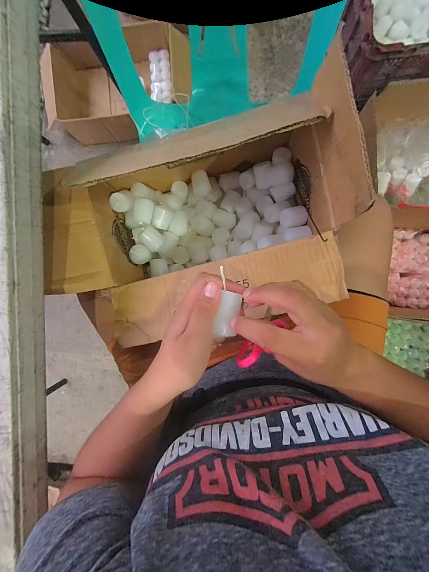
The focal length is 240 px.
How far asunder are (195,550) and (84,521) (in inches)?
4.18

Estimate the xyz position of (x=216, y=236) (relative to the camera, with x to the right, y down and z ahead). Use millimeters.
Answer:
(5, -105, 510)

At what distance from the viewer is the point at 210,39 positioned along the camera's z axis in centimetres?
47.1

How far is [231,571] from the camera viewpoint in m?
0.15

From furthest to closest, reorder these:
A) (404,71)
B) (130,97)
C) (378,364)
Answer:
(404,71), (130,97), (378,364)

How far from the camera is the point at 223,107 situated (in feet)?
1.82

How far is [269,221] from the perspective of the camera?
1.553 ft

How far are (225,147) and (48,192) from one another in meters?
0.27

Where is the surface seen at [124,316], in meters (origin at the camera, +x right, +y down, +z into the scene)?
(-0.142, 0.048, 0.375)

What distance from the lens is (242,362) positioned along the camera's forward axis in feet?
0.75

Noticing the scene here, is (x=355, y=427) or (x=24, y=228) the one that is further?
(x=24, y=228)

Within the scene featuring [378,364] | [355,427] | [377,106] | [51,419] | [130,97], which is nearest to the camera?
[355,427]

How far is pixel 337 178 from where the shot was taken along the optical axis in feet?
1.00

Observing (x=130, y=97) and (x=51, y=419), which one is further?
(x=51, y=419)

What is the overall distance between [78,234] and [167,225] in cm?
17.2

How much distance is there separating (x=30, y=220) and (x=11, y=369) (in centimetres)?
16.9

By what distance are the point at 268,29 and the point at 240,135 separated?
3.315ft

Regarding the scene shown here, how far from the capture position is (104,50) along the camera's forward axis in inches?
16.48

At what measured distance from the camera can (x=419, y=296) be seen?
760 millimetres

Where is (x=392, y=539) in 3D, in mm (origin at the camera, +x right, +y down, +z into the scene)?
(112, 159, 149)

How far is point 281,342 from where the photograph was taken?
18.5 cm

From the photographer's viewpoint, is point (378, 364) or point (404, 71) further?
point (404, 71)

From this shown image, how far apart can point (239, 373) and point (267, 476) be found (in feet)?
0.50
